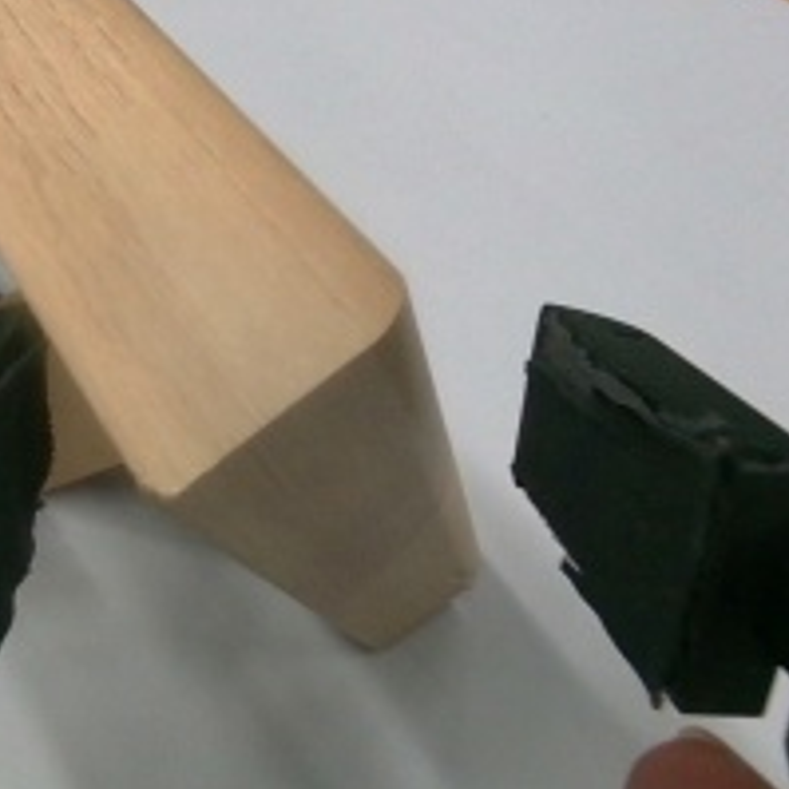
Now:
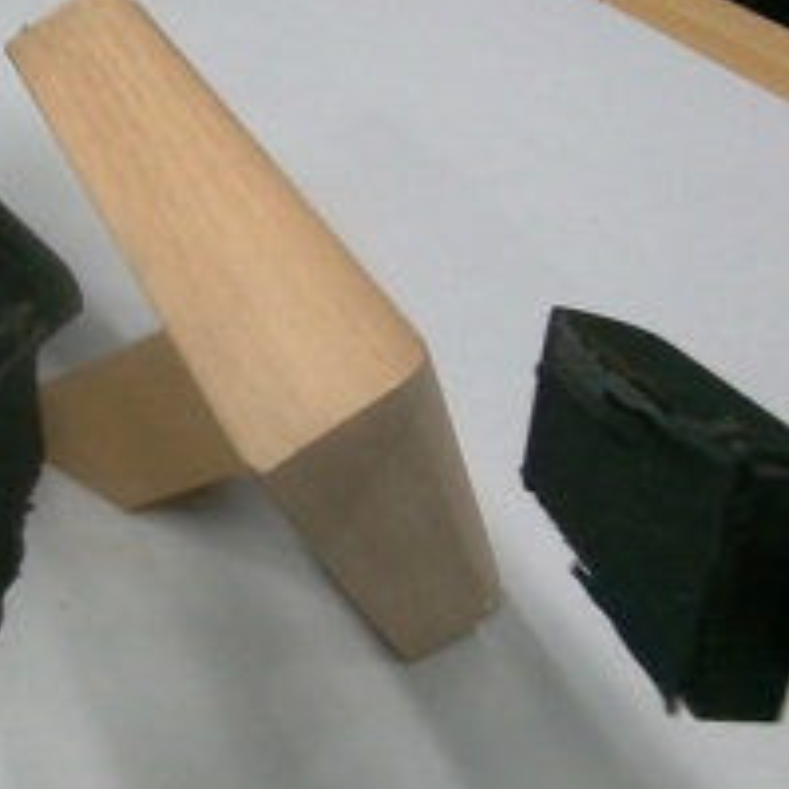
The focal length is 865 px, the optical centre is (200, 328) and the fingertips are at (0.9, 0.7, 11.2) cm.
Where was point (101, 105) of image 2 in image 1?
out of view
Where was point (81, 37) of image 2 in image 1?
out of view
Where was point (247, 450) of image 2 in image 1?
[145, 470]
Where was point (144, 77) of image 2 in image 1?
out of view
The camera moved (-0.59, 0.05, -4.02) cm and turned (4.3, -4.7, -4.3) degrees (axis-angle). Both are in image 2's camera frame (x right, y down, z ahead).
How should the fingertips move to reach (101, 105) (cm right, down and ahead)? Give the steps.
In image 1: out of view, so can't triangulate
Depth by eye ≈ 16.0 cm
Right of the camera = (x - centre x) × depth / focal length = (101 - 200) × 16.0 / 865 = -1.8 cm
Down from the camera = (y - centre y) × depth / focal length = (105 - 328) × 16.0 / 865 = -4.1 cm
From the fingertips = (right, down, depth) - fingertips = (-1.8, -4.1, 16.0) - (0.9, 0.7, 11.2) = (-2.7, -4.8, 4.8) cm
Would the fingertips close on that exact spot? no
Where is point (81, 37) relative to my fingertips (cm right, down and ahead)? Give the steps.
In image 1: out of view, so can't triangulate
Depth by eye ≈ 17.4 cm
Right of the camera = (x - centre x) × depth / focal length = (81 - 200) × 17.4 / 865 = -2.4 cm
Down from the camera = (y - centre y) × depth / focal length = (37 - 328) × 17.4 / 865 = -5.9 cm
From the fingertips = (right, down, depth) - fingertips = (-2.4, -5.9, 17.4) - (0.9, 0.7, 11.2) = (-3.3, -6.6, 6.2) cm
Would the fingertips close on that exact spot? no
